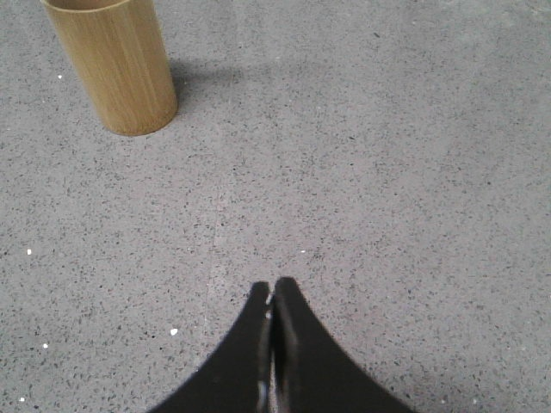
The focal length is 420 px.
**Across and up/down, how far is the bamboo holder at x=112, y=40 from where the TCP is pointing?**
0.13 meters to the left and 0.07 meters up, then it's aligned.

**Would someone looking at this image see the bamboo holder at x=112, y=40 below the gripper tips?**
No.

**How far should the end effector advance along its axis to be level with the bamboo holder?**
The bamboo holder: 0.25 meters.

